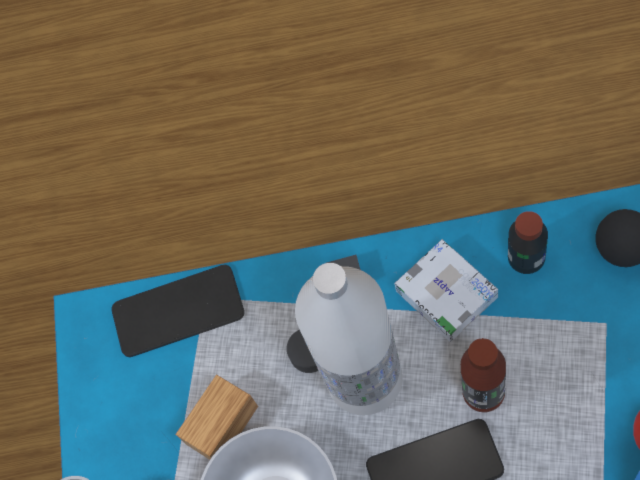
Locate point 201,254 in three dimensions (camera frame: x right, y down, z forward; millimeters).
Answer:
(-239, 29, 2271)

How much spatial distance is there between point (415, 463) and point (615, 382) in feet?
0.79

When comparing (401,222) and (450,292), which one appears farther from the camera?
(401,222)

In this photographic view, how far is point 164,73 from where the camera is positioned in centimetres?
246.1

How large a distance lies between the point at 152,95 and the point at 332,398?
1309mm

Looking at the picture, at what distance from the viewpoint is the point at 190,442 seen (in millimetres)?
1244

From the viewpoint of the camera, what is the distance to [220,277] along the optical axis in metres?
1.37

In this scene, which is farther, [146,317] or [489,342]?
[146,317]

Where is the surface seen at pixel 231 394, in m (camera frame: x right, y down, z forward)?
(-0.099, 0.173, 1.260)

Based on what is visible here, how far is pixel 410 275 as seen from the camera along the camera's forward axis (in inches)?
51.66

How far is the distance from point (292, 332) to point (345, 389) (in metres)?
0.16

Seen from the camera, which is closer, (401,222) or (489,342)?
(489,342)

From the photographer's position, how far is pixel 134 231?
231.3 centimetres

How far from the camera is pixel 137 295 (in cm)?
137.1

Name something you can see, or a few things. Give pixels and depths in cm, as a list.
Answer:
- phone (177,310): 135.6 cm
- ball (620,238): 125.7 cm

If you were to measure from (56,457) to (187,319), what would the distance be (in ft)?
3.01

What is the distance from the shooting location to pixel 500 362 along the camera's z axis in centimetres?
116.4

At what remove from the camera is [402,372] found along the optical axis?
50.96 inches
